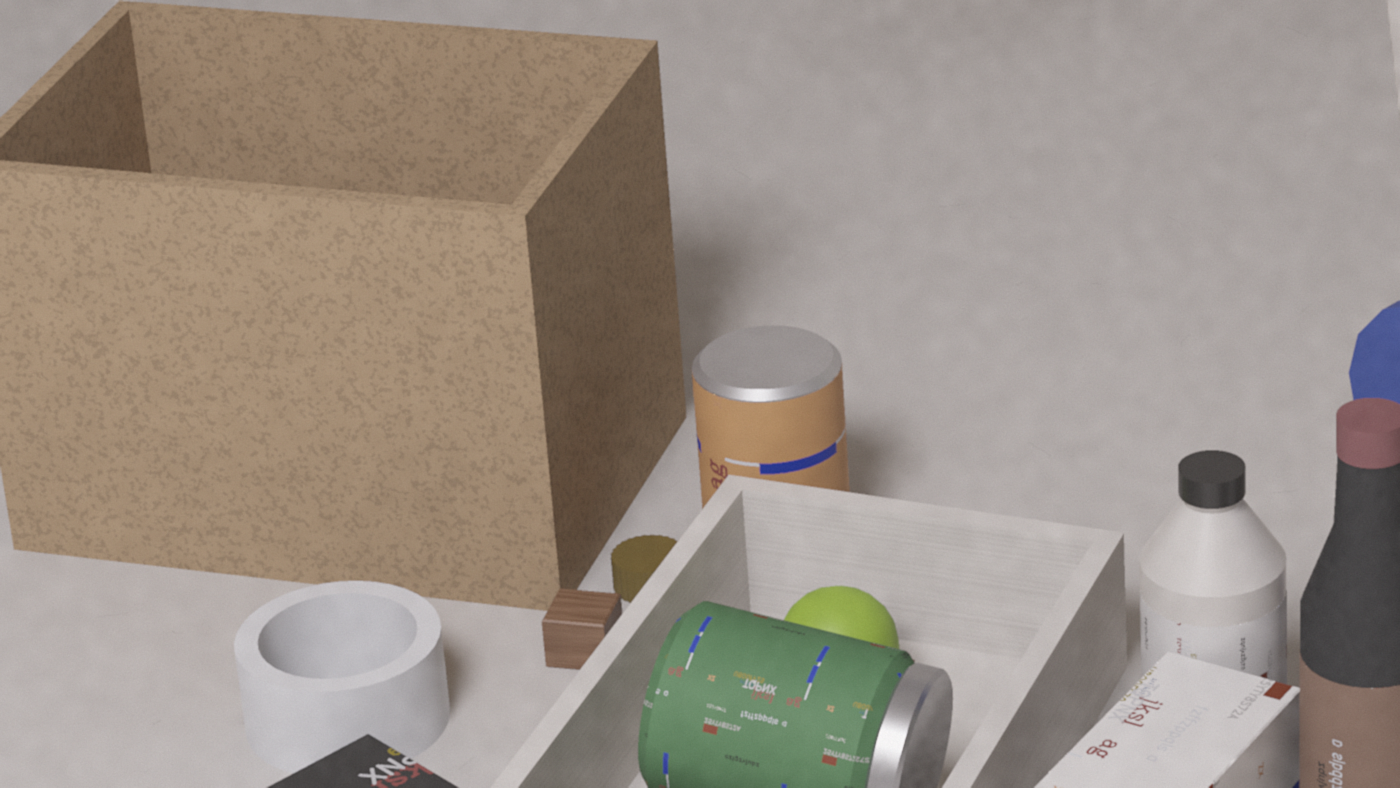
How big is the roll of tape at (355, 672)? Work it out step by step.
Real size ≈ 9.6 cm
Opposite edges: (239, 686), (444, 662)
Size in the image = √((444 − 239)² + (686 − 662)²) = 206 px
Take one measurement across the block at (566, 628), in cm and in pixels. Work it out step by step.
Real size ≈ 3.3 cm
Opposite edges: (542, 626), (608, 632)
Size in the image = √((608 − 542)² + (632 − 626)²) = 66 px
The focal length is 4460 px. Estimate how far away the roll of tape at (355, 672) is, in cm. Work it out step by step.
Depth = focal length × real size / size in the image = 4460 × 9.6 / 206 = 207.8 cm
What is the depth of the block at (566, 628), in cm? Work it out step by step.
Depth = focal length × real size / size in the image = 4460 × 3.3 / 66 = 223.0 cm
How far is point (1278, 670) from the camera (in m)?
2.010
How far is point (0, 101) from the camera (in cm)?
278.1
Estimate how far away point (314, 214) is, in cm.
213.7
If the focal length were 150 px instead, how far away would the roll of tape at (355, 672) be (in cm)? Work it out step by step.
Depth = focal length × real size / size in the image = 150 × 9.6 / 206 = 7.0 cm
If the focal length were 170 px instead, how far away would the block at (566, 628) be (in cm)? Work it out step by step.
Depth = focal length × real size / size in the image = 170 × 3.3 / 66 = 8.5 cm
